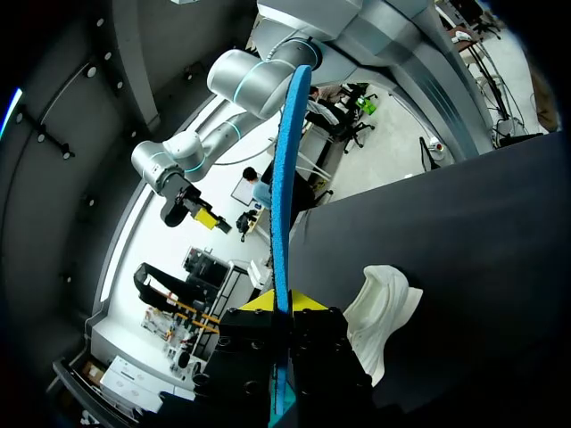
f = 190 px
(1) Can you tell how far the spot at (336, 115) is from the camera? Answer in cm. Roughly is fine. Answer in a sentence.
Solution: The camera is separated from the spot at (336, 115) by 237 cm.
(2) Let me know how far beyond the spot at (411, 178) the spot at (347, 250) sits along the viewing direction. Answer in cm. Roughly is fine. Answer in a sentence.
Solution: Relative to the camera, the spot at (347, 250) is deeper than the spot at (411, 178) by 12 cm.
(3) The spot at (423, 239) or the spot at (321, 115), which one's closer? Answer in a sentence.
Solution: Of the spot at (321, 115) and the spot at (423, 239), the camera is closer to the spot at (423, 239).
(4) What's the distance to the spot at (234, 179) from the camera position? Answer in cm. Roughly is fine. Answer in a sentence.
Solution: Along the camera's viewing axis, the spot at (234, 179) is 313 cm out.
